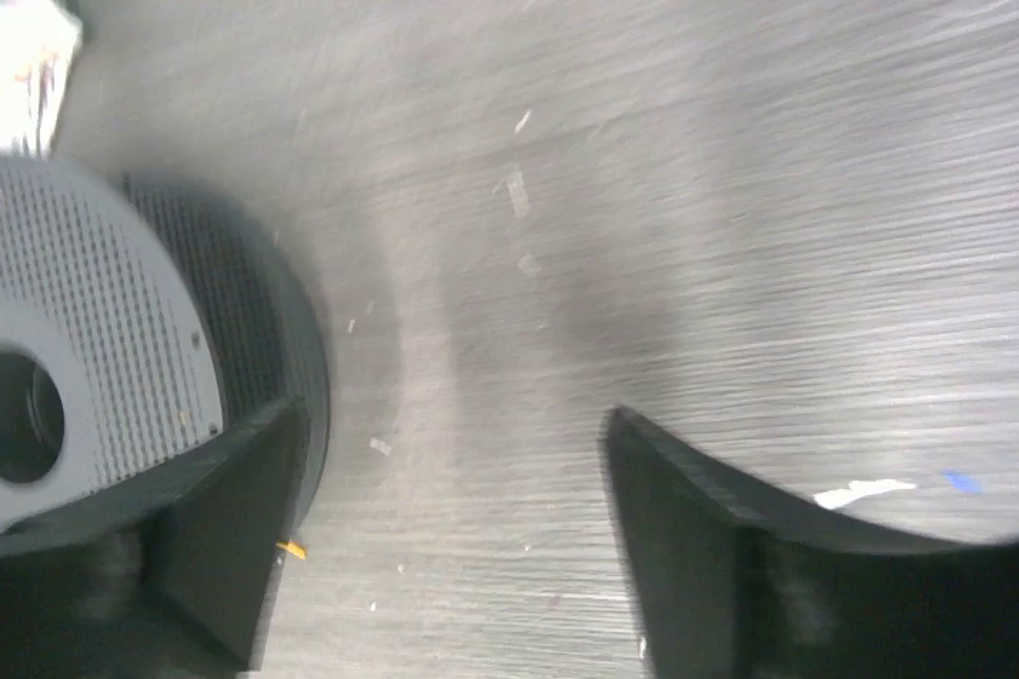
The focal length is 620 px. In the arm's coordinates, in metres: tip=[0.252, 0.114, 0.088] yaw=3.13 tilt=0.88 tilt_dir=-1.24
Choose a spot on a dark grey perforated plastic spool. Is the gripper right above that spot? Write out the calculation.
Dark grey perforated plastic spool: pixel (19, 264)
Going straight down, the gripper lands at: (540, 380)
Gap right in the image ≈ -0.169 m
Gap up in the image ≈ 0.042 m
Image right, in the arm's axes = (cos(yaw), sin(yaw)) = (cos(3.13), sin(3.13)) = (-1.000, 0.012)
Image up, in the arm's axes = (-sin(yaw), cos(yaw)) = (-0.012, -1.000)
Move = gap right × image right + gap up × image up = -0.169 × (-1.000, 0.012) + 0.042 × (-0.012, -1.000) = (0.168, -0.044) m
Goal = tip + move = (0.252, 0.114) + (0.168, -0.044) = (0.420, 0.070) m
Length of the move = √(0.168² + (-0.044)²) = 0.174 m
Lined up (within 0.02 m)? 0.174 ≥ 0.02, so no
